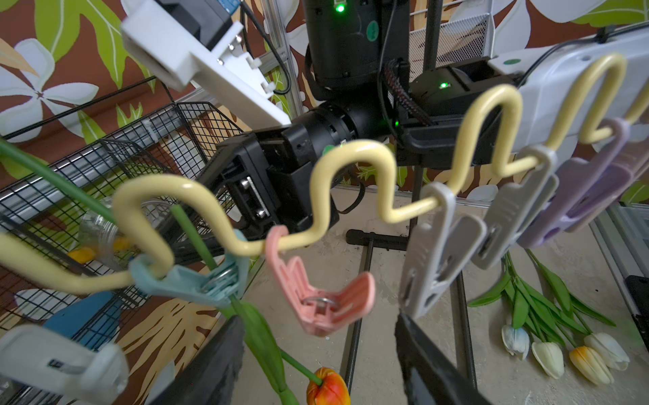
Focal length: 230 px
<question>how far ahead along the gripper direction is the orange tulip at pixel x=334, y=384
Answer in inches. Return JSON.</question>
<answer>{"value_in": 1.6}</answer>
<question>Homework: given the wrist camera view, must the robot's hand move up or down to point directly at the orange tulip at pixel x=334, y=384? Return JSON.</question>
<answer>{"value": "down"}</answer>
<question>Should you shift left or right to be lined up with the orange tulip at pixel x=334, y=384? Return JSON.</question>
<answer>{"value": "right"}</answer>
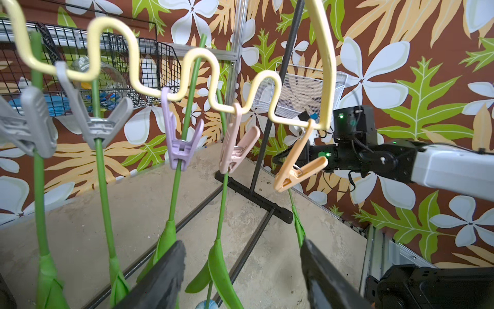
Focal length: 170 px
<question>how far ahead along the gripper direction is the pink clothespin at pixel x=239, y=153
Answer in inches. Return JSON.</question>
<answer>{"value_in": 3.3}</answer>
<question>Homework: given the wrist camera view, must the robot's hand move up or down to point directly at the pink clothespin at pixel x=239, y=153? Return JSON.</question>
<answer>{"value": "up"}</answer>
